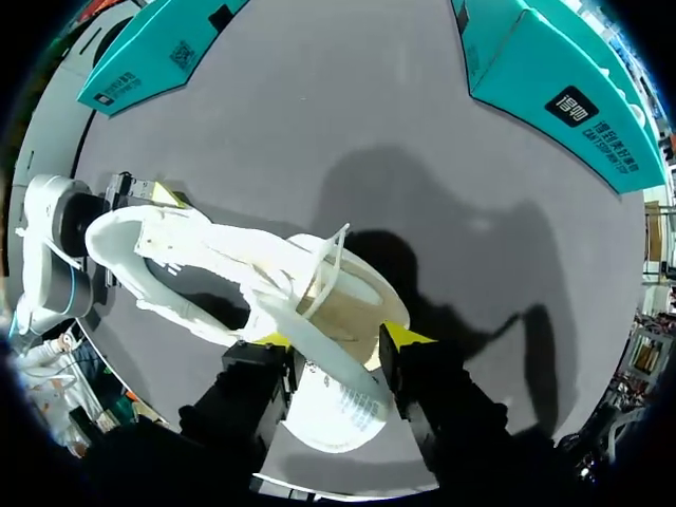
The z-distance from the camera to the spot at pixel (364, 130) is 0.19 m.
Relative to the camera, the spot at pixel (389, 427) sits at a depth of 0.19 m.
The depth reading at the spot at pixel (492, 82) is 0.14 m.
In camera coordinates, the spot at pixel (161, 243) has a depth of 0.17 m.
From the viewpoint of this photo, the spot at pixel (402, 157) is 0.19 m away.
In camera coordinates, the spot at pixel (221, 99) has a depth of 0.21 m.
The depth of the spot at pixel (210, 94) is 0.21 m.
